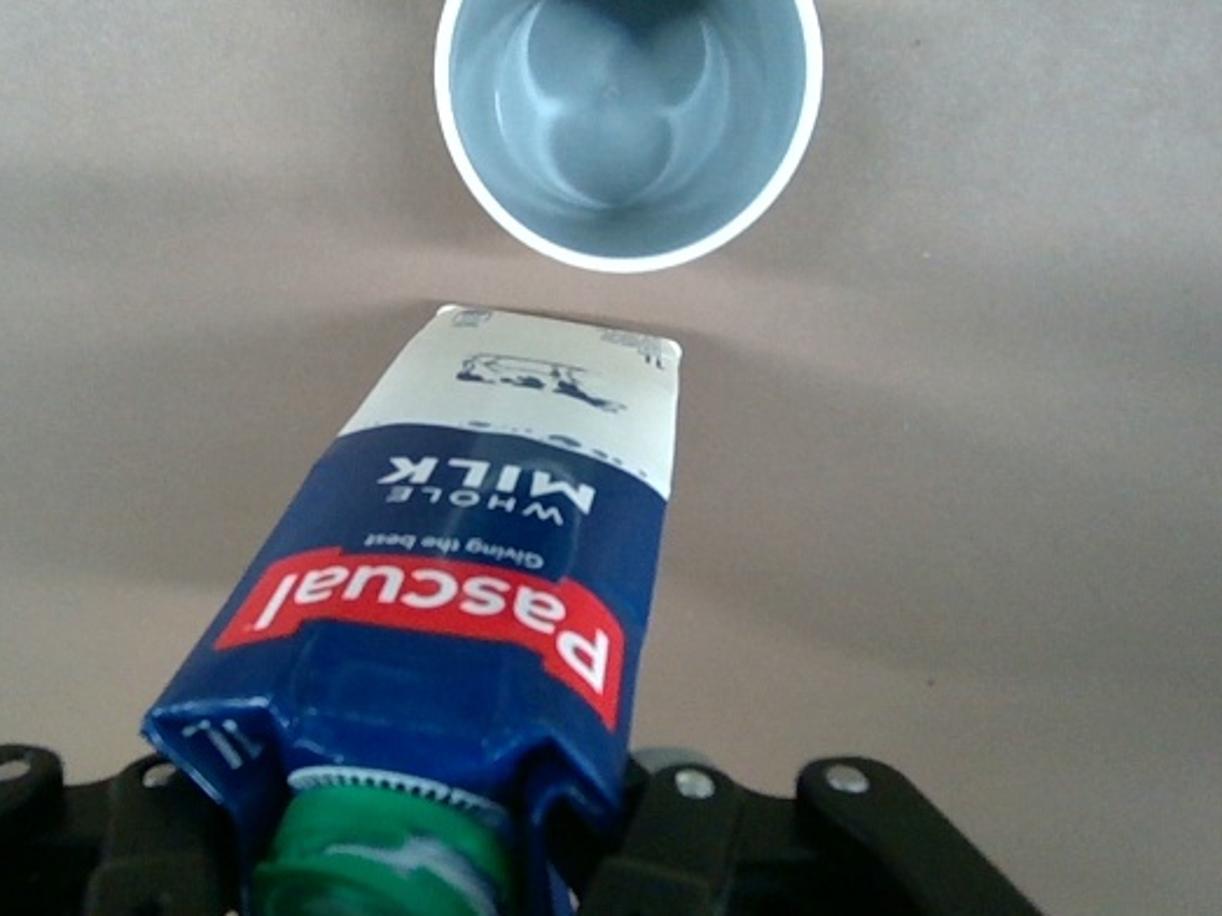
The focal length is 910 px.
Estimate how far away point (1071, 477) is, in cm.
30.1
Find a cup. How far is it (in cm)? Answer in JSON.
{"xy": [627, 52], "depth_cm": 27.5}
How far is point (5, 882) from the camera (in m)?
0.098
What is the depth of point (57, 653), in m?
0.362
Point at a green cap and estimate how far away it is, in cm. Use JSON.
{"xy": [368, 863], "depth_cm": 9.8}
